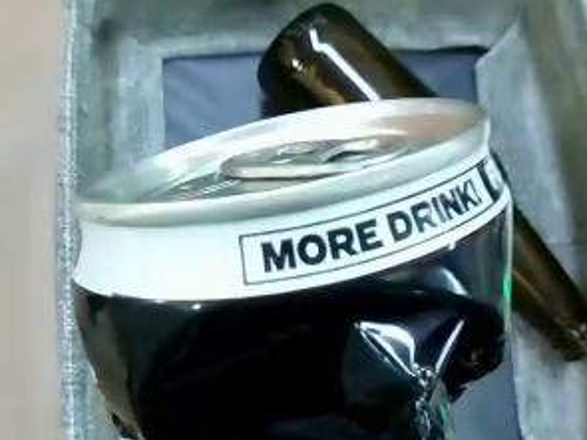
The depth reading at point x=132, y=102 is 13.4 in.
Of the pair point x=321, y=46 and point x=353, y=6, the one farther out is point x=353, y=6.
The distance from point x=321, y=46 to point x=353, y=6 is 2.3 in.
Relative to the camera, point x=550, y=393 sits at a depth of 12.4 in.
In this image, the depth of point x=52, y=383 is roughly 12.4 in.
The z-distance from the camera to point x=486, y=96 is 13.9 in.
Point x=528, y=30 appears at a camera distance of 13.6 in.
